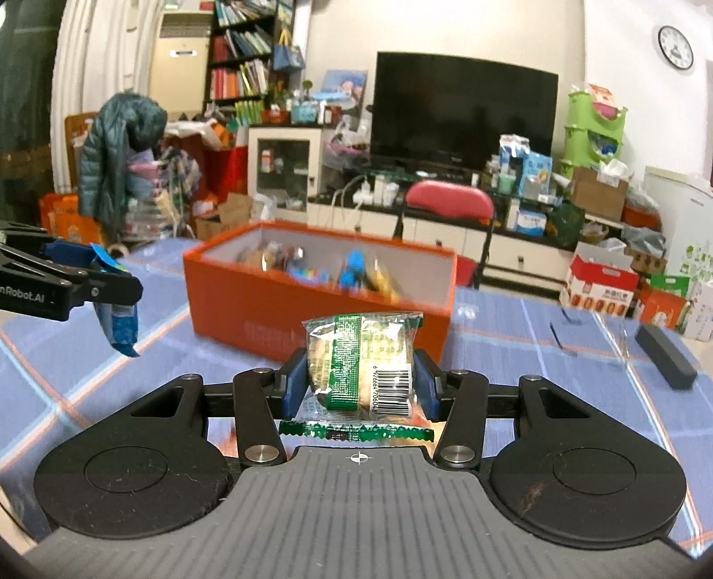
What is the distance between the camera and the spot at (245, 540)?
3.7 cm
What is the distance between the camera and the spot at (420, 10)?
160.2 cm
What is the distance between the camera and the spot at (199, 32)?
166.9 cm
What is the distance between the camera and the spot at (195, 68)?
179.9 cm
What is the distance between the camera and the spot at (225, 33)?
170.5 cm
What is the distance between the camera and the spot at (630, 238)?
123.2 cm
